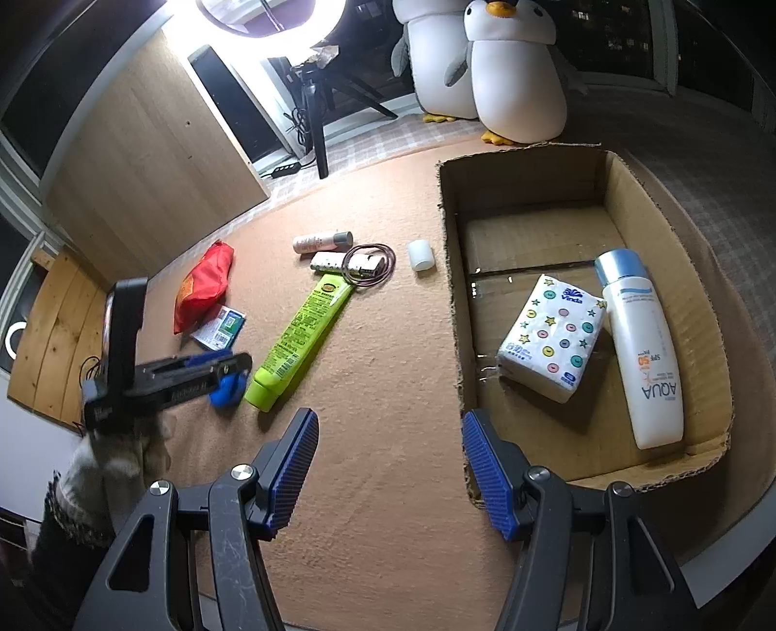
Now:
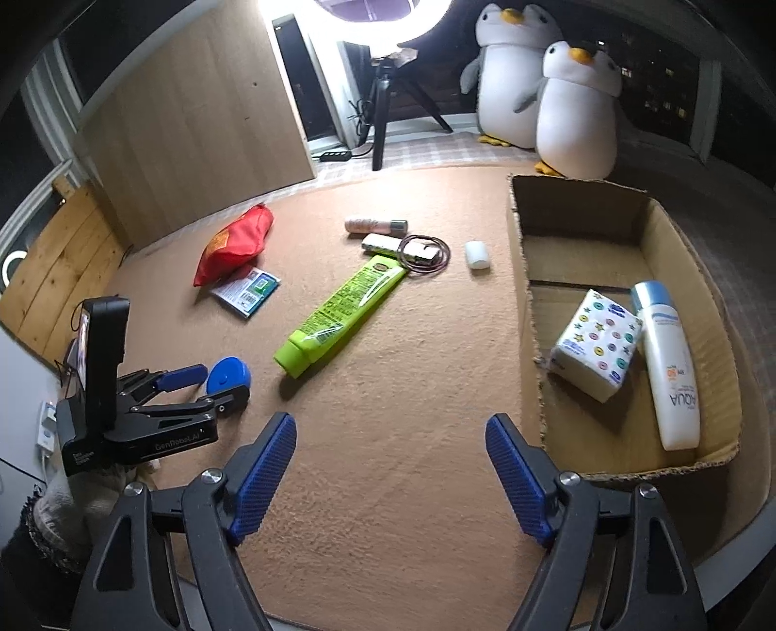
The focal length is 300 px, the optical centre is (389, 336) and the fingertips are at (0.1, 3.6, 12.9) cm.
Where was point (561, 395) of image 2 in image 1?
[516, 399]
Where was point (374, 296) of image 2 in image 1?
[324, 320]
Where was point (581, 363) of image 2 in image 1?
[527, 369]
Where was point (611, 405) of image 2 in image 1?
[575, 402]
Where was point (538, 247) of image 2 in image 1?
[484, 233]
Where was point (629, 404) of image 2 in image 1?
[598, 397]
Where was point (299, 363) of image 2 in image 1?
[267, 399]
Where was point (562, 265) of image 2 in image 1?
[512, 248]
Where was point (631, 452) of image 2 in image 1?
[602, 450]
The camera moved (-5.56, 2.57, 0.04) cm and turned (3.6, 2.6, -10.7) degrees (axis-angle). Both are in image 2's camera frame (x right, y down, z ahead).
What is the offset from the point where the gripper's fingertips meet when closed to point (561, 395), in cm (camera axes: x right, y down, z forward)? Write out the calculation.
Match in image 1: (516, 399)
Lens distortion: too large to triangulate
Estimated depth ≈ 18.3 cm
Right of the camera ≈ 12.1 cm
Down from the camera ≈ 4.2 cm
Offset = (right, down, depth) - fingertips = (12.1, 4.2, 18.3) - (0.1, 3.6, 12.9) = (12.0, 0.6, 5.4) cm
Between the fingers? no
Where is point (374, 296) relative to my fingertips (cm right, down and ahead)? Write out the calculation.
Match in image 1: (324, 320)
Lens distortion: small
Without the rotation = (324, 320) rotated by (-3.6, -2.6, 10.7) degrees = (312, 326)
Shift in x = 312 - 374 = -62 px
Pixels from centre = 312 - 389 = -77 px
Depth = (focal length × move right - pixels from centre × move ahead) / shift = (300 × (-5.56) - (-77) × 0.04) / (-62) = (-1668 - (-3.08)) / (-62) = -1664.92 / (-62) = 26.9 cm
Right of the camera = (x - centre x) × depth / focal length = (374 - 389) × 26.9 / 300 = -1.3 cm
Down from the camera = (y - centre y) × depth / focal length = (296 - 336) × 26.9 / 300 = -3.6 cm
Offset = (right, down, depth) - fingertips = (-1.3, -3.6, 26.9) - (0.1, 3.6, 12.9) = (-1.4, -7.2, 14.0) cm
Between the fingers? no
